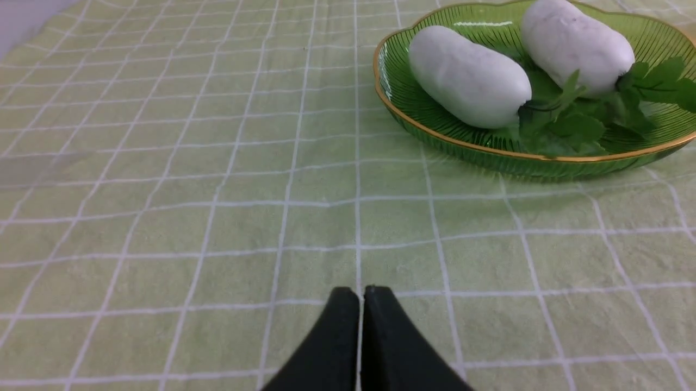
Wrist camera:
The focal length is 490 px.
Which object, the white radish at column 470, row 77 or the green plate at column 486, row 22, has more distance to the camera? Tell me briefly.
Looks like the green plate.
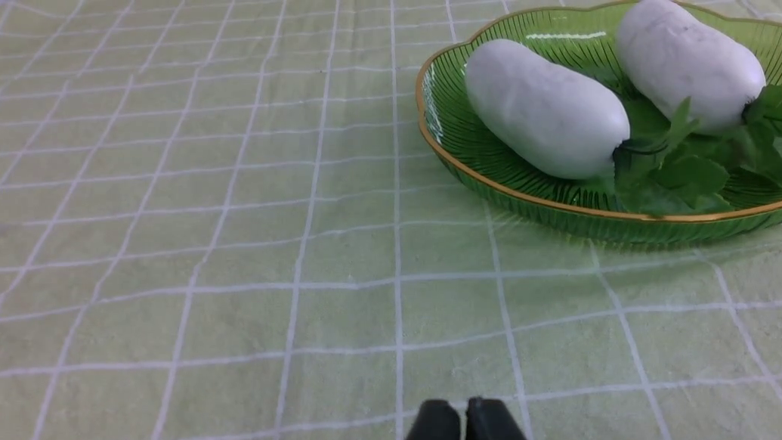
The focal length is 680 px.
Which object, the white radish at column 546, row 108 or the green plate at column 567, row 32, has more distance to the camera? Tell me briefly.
Looks like the green plate.
